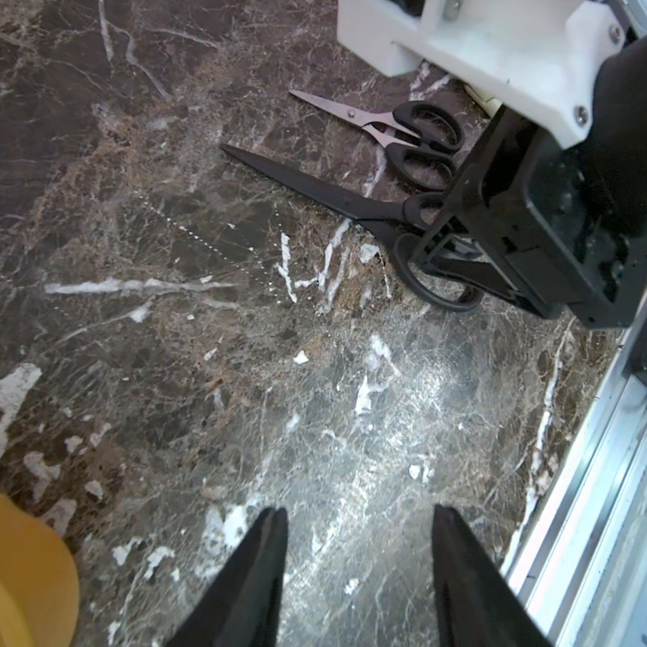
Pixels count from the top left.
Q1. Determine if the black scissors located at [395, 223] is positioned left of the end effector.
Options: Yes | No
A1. No

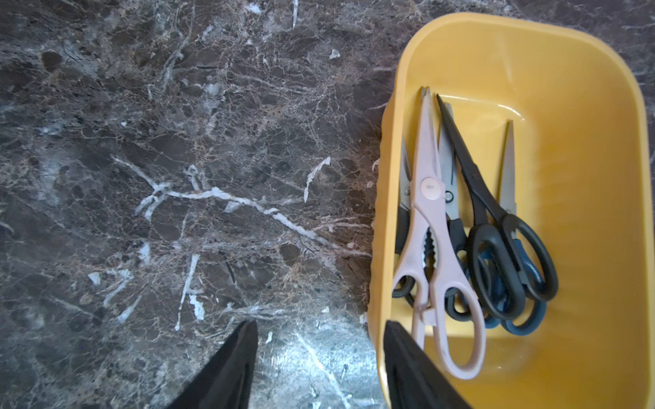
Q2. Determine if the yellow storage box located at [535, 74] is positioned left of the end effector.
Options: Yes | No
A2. No

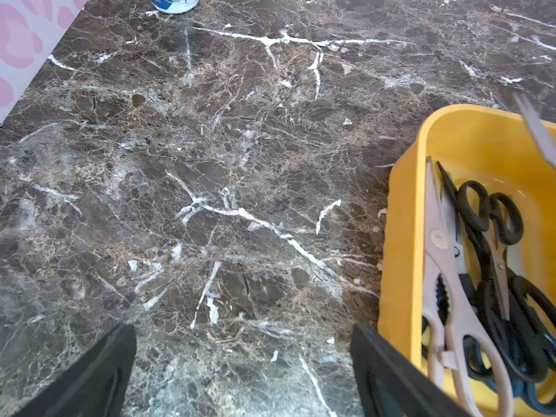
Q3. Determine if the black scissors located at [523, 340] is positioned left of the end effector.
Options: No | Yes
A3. No

